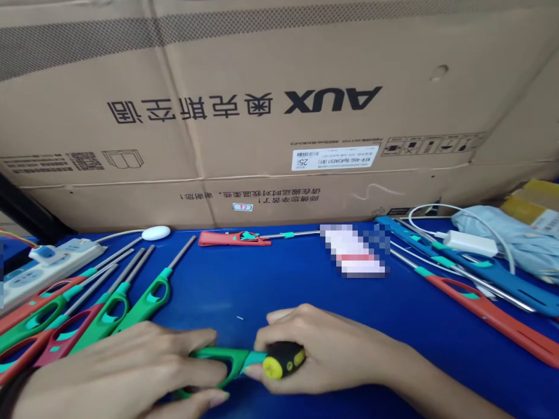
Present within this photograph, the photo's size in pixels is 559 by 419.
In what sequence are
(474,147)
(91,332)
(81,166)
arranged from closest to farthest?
1. (91,332)
2. (81,166)
3. (474,147)

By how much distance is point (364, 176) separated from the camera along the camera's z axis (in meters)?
0.400

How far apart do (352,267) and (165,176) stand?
410mm

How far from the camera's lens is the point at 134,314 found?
243 millimetres

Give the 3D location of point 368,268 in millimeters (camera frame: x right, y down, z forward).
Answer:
(151, 137, 359)

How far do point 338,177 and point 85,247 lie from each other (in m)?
0.533

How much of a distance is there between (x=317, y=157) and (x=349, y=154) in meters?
0.055

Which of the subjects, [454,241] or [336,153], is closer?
[336,153]

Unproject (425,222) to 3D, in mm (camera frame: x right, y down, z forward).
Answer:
(365, 45, 551)

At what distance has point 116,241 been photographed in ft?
1.287

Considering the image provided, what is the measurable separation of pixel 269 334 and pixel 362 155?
1.203ft

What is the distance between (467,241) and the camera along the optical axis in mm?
424

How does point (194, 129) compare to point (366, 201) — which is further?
point (366, 201)

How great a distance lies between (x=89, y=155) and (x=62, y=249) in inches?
9.97

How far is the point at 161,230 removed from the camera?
0.408 metres

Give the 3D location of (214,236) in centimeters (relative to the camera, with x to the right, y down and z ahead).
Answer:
(-13.9, 7.7, 39.1)

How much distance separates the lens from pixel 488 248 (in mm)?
414

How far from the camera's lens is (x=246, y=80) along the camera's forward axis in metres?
0.256

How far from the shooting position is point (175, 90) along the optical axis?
9.80 inches

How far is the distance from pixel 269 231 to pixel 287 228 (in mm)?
49

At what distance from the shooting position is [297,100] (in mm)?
280

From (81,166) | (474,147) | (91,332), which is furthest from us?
(474,147)

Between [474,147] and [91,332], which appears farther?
[474,147]
